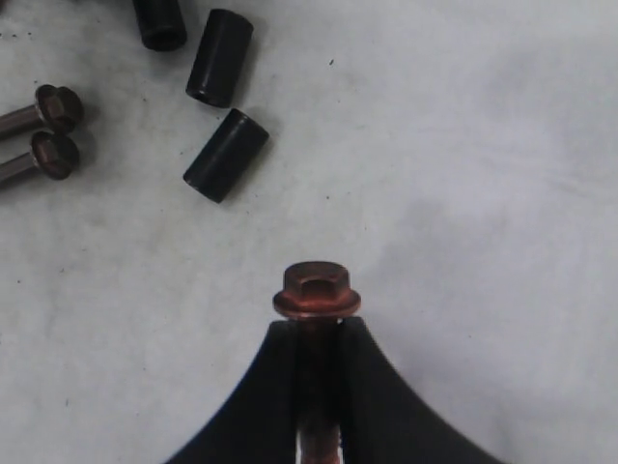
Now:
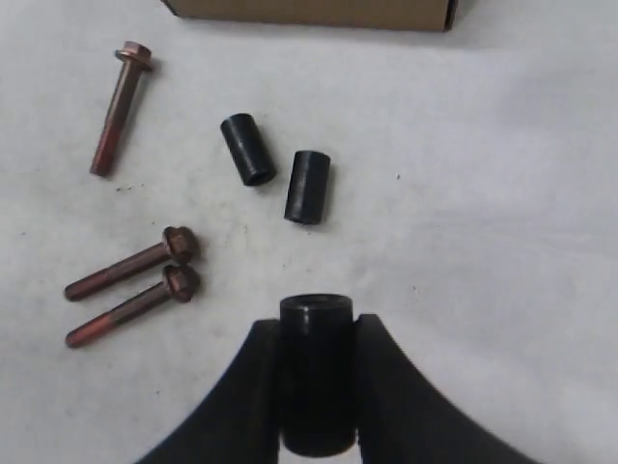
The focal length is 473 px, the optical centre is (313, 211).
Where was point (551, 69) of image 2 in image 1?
out of view
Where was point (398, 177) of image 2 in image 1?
[331, 62]
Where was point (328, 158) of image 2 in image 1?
[251, 25]
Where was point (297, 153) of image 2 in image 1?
[213, 11]
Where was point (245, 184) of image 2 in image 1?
[144, 43]
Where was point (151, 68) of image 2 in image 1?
out of view
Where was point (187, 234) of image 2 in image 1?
[68, 97]
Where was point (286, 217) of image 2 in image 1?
[188, 91]
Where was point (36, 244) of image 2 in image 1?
out of view
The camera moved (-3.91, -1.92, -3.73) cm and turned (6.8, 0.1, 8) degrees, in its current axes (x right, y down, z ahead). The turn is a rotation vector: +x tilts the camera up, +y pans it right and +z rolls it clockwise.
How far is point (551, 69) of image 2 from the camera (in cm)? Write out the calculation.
Same point in image 1: out of view, so can't triangulate
Depth ≈ 22.1 cm
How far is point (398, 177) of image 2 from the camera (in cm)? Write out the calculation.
Same point in image 1: (331, 62)
Lens distortion: small
Corrected for the turn = (331, 62) rotated by (-6.8, -0.1, -8) degrees = (313, 121)
Disparity in x = 313 - 398 = -85 px
Pixels from centre = 313 - 313 = 0 px
Depth = (focal length * move right - pixels from centre * move ahead) / disparity = (473 * (-3.91) - 0 * (-3.73)) / (-85) = (-1849.43 - 0) / (-85) = -1849.43 / (-85) = 21.8 cm
